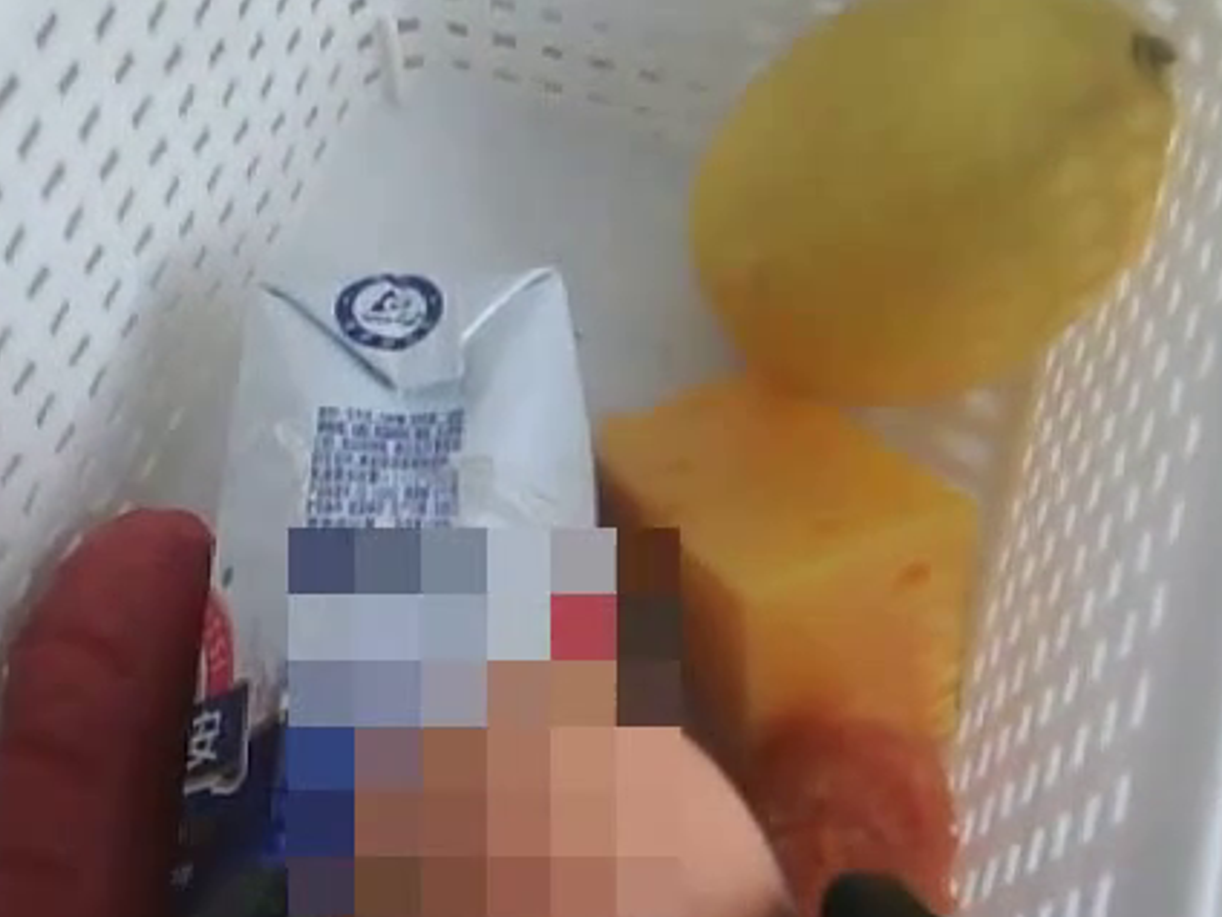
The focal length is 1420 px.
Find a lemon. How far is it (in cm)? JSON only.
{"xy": [929, 188], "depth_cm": 18.2}
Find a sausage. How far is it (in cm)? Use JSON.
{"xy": [85, 765], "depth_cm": 17.7}
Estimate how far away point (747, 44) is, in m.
0.230
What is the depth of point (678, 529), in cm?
18.5
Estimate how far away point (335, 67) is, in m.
0.244
